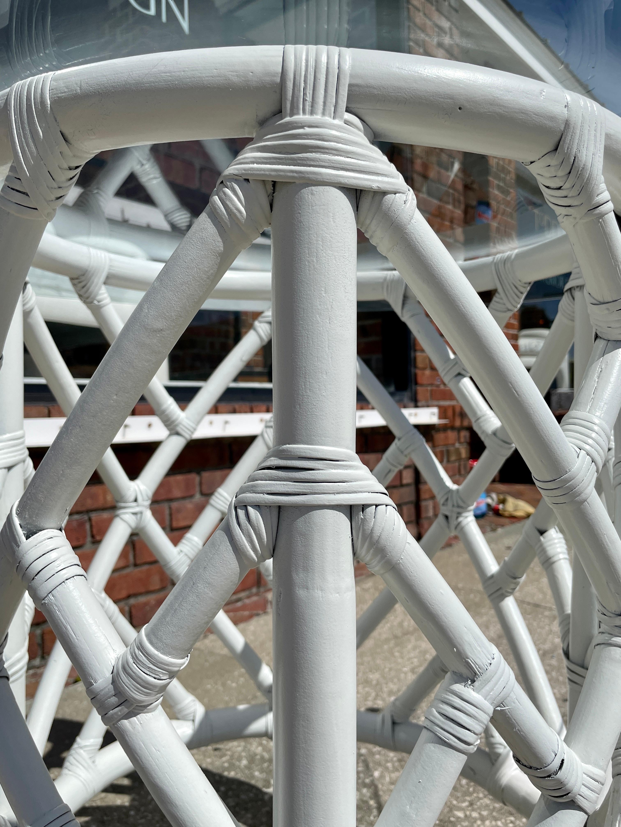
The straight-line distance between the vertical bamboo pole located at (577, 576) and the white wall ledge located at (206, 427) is 173 cm.
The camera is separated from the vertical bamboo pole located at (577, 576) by 120 cm.
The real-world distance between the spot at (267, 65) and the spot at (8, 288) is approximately 39 cm.
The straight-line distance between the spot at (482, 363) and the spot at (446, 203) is 60 cm.
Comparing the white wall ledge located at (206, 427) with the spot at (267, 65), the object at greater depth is the white wall ledge located at (206, 427).
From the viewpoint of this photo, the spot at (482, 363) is 98 cm away.
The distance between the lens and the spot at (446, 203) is 149 cm.
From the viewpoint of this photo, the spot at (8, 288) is 104 cm away.
